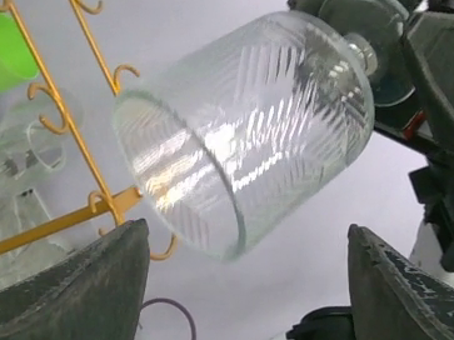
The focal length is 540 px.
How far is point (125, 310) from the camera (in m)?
0.12
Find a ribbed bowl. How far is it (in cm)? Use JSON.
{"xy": [253, 124], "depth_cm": 15.7}
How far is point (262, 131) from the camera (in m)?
0.16
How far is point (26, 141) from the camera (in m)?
0.60
